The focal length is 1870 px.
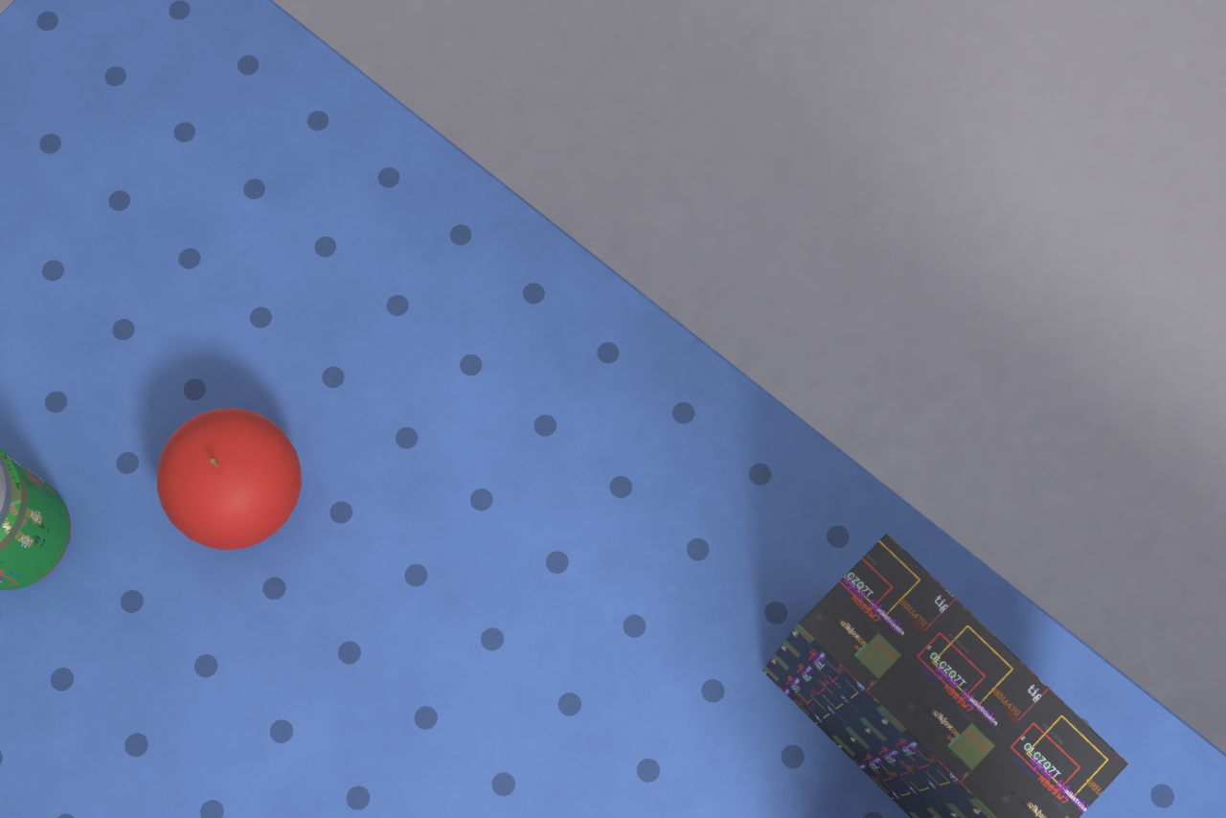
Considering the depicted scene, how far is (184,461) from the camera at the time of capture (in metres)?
1.047

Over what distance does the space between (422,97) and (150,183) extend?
2.621 ft

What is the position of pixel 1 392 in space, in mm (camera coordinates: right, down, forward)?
(-369, -10, 1131)

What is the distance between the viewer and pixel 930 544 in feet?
3.645

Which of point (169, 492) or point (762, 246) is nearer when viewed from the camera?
point (169, 492)

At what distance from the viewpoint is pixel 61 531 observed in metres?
1.087

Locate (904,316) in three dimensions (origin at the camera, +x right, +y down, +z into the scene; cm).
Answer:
(29.3, -9.3, 188.1)

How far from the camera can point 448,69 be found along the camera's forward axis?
6.379 ft

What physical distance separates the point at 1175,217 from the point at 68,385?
1.204 meters

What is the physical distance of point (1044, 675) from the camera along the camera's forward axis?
3.584ft

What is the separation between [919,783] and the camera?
96.1 centimetres

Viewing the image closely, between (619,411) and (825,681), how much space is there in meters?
0.248

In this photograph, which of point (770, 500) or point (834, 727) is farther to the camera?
point (770, 500)

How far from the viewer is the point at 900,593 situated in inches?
35.24

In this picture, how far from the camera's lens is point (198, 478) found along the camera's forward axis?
1.043 metres

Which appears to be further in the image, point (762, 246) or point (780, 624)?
point (762, 246)

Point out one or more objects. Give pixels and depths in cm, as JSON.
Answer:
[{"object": "box", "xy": [937, 700], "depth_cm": 88.3}]

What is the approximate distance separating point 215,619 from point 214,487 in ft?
0.323
